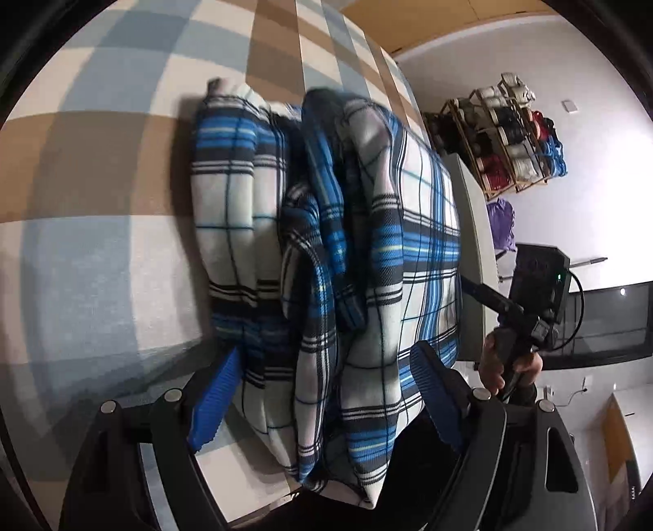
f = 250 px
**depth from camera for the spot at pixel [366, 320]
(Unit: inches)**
4.3 inches

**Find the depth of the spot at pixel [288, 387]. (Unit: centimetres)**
10.6 centimetres

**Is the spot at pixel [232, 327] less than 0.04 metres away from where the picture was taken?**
no

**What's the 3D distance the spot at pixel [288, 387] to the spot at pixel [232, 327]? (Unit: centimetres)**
3.8 centimetres

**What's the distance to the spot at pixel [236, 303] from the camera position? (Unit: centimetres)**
10.8 centimetres

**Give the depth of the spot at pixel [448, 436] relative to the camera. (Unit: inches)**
2.5 inches

